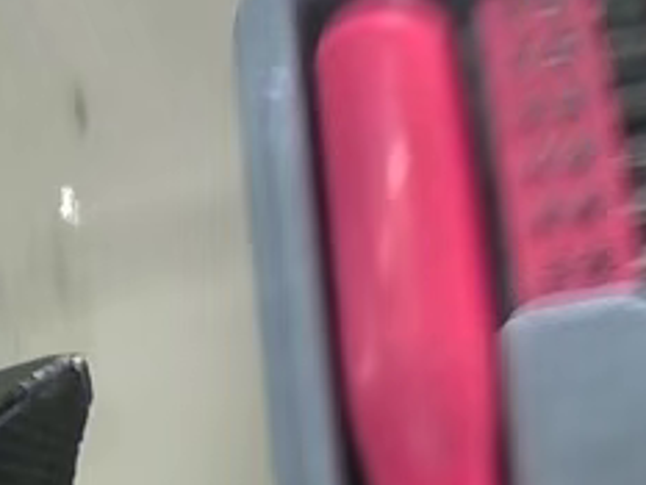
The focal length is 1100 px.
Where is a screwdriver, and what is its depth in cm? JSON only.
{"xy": [392, 120], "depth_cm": 14.7}
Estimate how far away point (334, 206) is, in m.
0.15
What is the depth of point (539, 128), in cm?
14.5
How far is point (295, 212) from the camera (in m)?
0.14
